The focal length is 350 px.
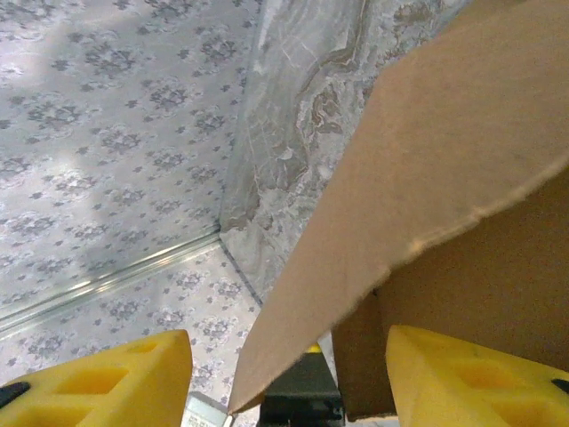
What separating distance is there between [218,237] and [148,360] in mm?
698

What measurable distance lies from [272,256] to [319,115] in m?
0.274

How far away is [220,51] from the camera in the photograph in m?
0.435

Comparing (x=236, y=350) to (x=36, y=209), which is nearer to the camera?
(x=36, y=209)

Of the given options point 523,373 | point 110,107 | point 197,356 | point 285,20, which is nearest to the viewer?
point 523,373

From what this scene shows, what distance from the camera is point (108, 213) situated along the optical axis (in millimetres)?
545

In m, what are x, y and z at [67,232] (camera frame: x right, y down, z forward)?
(-0.332, 0.028, 0.523)

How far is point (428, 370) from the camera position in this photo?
0.069 metres

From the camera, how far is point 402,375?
0.084 meters

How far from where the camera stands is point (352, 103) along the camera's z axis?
334 mm

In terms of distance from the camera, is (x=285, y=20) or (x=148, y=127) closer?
(x=285, y=20)

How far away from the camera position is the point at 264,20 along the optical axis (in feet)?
1.295

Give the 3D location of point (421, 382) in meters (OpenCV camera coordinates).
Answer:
(0.029, 0.035, 0.072)

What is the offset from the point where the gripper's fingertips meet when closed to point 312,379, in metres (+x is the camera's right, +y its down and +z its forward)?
(0.020, 0.094, 0.177)

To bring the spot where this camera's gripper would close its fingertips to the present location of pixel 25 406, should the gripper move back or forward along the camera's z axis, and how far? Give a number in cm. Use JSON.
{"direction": "back", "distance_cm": 3.5}

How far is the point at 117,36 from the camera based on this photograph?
13.84 inches

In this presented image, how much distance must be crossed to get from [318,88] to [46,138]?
1.018ft

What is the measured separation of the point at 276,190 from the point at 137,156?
20.2 centimetres

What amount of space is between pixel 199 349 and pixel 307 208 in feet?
1.216

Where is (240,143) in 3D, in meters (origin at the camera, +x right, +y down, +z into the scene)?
(-0.070, -0.108, 0.536)

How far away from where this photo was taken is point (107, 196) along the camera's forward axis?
0.513 m

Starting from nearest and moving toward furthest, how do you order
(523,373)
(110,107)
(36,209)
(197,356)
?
(523,373) < (110,107) < (36,209) < (197,356)

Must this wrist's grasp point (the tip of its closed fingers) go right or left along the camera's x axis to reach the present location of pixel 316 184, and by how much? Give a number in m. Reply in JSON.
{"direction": "right", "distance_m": 0.036}

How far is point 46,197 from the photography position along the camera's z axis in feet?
1.482

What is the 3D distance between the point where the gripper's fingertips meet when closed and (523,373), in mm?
52

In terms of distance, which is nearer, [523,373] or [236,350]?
[523,373]

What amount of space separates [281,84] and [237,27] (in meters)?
0.093
